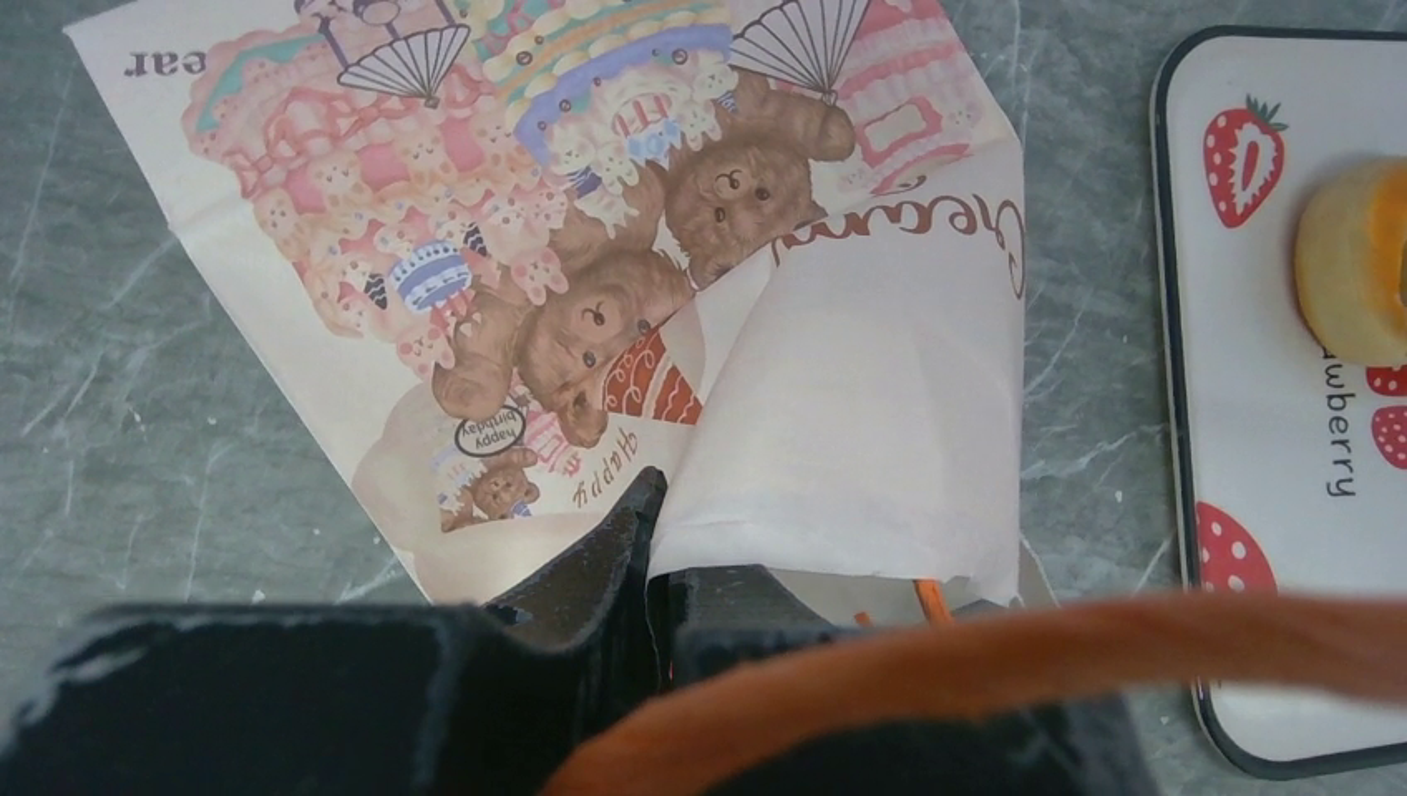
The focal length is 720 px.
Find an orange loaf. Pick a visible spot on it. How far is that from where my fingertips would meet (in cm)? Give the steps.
Where the fingertips would meet: at (671, 486), depth ≈ 14.9 cm
Orange loaf: at (1351, 244), depth ≈ 32.0 cm
Ahead = object depth - fingertip depth = 32.0 - 14.9 = 17.1 cm
Right of the fingertips ≈ 29.9 cm
Down from the fingertips ≈ -8.9 cm
Distance = sqrt(ahead^2 + right^2 + down^2) = sqrt(17.1^2 + 29.9^2 + (-8.9)^2) = 35.6 cm
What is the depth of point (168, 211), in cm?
27.9
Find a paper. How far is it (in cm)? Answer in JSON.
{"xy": [500, 191], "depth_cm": 29.0}
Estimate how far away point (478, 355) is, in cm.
28.1
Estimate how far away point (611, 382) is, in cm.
28.0
